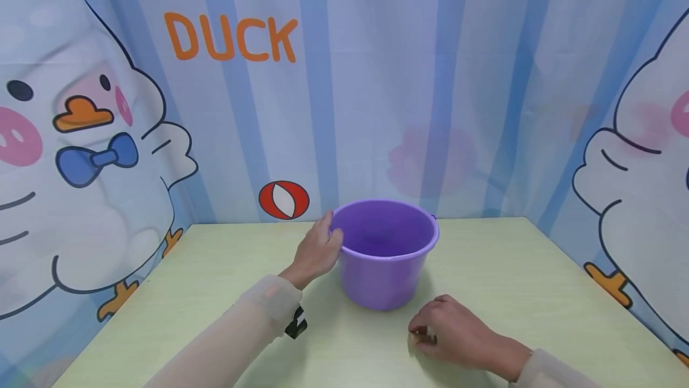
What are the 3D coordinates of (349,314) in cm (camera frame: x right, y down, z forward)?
(0.7, 25.8, 54.1)

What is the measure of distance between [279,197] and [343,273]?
335 mm

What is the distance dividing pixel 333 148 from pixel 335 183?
109 mm

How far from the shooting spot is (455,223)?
0.816m

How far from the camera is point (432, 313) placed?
1.364 ft

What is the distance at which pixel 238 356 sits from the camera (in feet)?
1.009

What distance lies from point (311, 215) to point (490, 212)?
53.1 centimetres

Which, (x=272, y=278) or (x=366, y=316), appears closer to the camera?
(x=272, y=278)

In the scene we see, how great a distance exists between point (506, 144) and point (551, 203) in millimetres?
213

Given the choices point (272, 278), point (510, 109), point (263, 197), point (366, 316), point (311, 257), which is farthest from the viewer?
point (263, 197)

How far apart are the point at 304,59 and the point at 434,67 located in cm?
28.5

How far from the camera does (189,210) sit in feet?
2.618

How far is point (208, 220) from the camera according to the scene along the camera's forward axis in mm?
832

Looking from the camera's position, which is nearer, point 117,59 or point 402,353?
point 402,353

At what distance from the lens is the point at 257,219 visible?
2.664 ft

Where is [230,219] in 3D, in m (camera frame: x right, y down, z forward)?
(-0.340, 0.083, 0.818)

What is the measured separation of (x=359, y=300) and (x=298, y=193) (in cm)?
36.6

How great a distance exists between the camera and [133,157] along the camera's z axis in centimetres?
55.8

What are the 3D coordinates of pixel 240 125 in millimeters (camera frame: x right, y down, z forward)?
(-256, -184, 679)

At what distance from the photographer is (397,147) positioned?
712 mm

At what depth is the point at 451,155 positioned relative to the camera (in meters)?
0.718

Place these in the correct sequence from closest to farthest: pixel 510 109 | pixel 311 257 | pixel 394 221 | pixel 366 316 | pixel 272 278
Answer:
pixel 272 278
pixel 311 257
pixel 366 316
pixel 394 221
pixel 510 109
